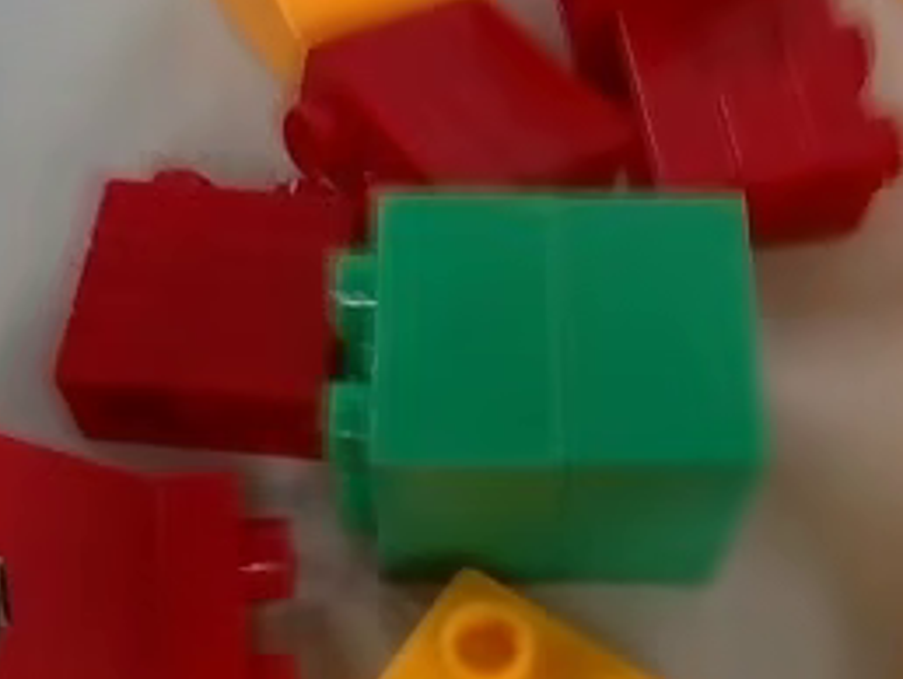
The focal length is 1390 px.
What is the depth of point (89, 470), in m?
0.133
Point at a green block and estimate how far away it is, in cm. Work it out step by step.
Position in the image: (547, 376)
Edge pixels: (330, 385), (761, 389)
Apparent size = sqrt((761 - 330)^2 + (389 - 385)^2) = 431 px
Physical size: about 4.0 cm
Distance from the camera = focal length * physical size / apparent size = 1390 * 4.0 / 431 = 12.9 cm
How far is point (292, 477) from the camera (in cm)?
15.1
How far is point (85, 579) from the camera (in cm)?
12.8
